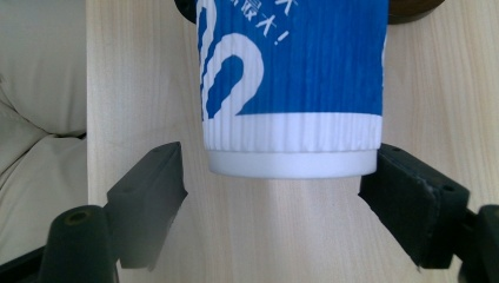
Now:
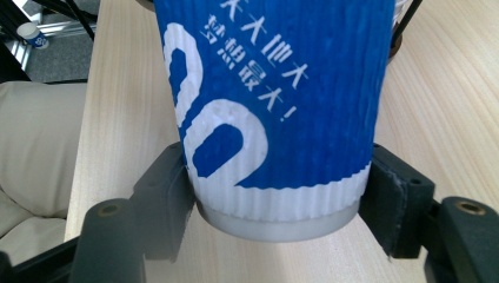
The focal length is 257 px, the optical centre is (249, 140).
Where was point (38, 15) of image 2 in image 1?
out of view
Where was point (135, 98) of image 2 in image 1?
[142, 31]
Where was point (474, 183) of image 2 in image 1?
[476, 157]
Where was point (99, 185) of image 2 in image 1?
[114, 128]
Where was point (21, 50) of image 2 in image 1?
out of view
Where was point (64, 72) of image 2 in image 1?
out of view
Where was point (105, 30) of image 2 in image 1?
out of view
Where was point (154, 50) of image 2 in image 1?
out of view
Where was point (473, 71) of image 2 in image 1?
out of view
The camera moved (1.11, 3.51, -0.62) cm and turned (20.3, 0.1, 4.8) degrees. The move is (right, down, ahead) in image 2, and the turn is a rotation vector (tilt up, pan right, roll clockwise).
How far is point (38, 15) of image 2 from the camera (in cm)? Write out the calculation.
Match in image 1: out of view, so can't triangulate
Depth ≈ 128.1 cm
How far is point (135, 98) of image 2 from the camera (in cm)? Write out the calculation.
Match in image 1: (142, 31)
Lens distortion: small
With the camera's turn undone = (142, 31) rotated by (-20.3, -0.1, -4.8) degrees = (145, 136)
Shift in y = 136 - 98 = 38 px
Pixels from centre = 136 - 140 = -4 px
Depth = (focal length × move down - pixels from centre × move ahead) / shift = (257 × 3.51 - (-4) × (-0.62)) / 38 = (902.07 - 2.48) / 38 = 899.59 / 38 = 23.7 cm
